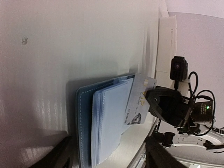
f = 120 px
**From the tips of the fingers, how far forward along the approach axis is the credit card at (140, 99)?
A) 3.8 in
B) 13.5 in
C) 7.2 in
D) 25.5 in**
A

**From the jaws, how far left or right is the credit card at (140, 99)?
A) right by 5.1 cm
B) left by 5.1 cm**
A

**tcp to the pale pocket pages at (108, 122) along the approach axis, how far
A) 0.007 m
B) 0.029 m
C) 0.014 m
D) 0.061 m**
B

